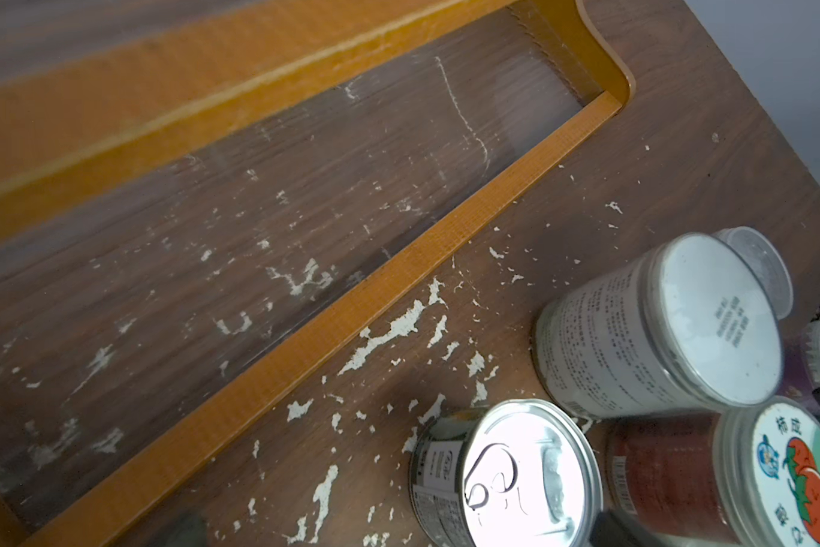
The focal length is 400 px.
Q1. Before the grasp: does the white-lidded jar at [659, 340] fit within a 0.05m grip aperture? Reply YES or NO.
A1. NO

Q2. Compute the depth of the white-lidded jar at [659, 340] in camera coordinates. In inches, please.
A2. 7.6in from the camera.

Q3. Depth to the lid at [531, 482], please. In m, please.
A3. I'd say 0.183m.

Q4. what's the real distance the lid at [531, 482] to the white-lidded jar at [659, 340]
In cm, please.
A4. They're about 8.9cm apart.

